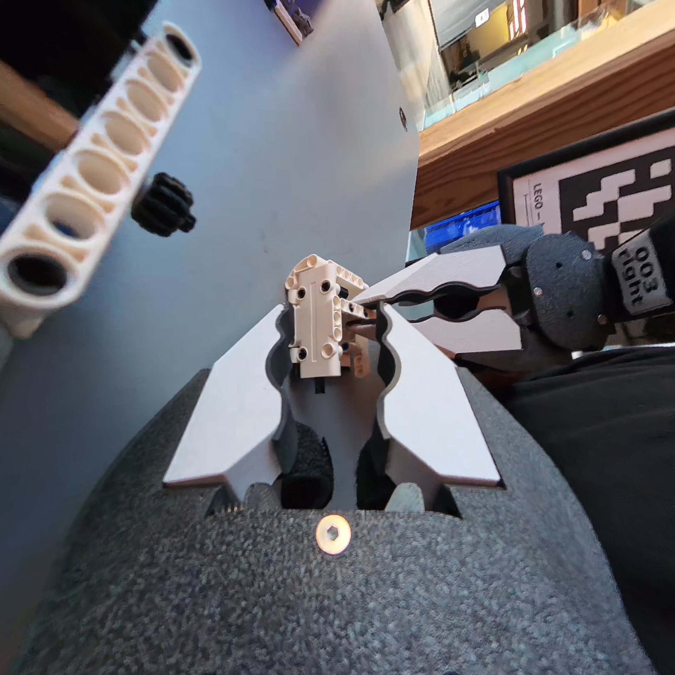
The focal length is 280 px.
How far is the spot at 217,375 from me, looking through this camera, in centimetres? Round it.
9 centimetres

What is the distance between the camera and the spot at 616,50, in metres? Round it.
0.50 metres

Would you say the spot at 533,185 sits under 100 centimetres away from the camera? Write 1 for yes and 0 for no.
1

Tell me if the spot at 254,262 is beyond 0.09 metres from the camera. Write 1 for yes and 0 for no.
1

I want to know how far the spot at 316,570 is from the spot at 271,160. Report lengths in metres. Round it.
0.19 metres

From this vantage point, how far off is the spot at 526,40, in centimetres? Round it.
454 centimetres

